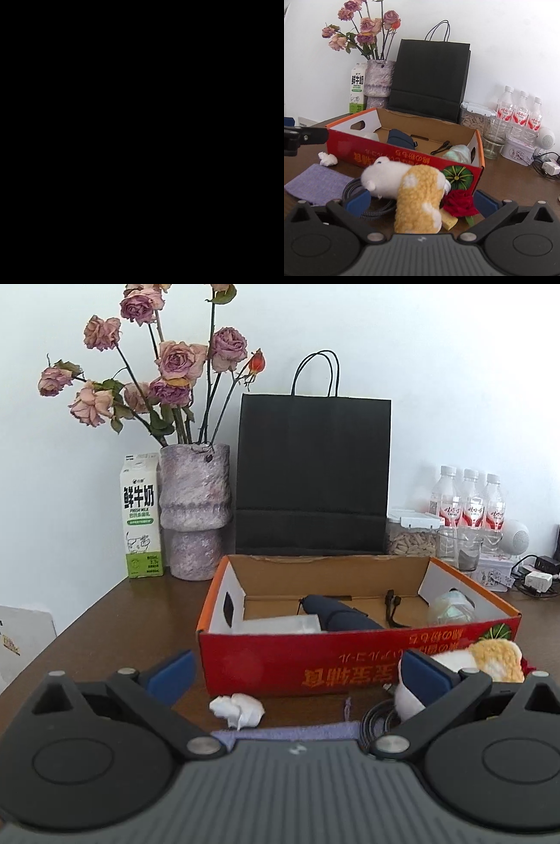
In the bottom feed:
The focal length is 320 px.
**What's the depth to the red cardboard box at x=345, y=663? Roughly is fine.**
approximately 265 mm

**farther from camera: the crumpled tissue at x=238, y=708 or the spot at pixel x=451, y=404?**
the spot at pixel x=451, y=404

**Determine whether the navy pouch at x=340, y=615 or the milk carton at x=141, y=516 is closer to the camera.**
the navy pouch

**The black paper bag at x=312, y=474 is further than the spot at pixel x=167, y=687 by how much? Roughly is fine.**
approximately 405 mm

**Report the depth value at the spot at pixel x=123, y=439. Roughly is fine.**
approximately 604 mm

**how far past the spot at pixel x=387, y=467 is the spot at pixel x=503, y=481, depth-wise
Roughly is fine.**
approximately 105 mm

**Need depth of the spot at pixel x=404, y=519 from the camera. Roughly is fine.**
approximately 517 mm

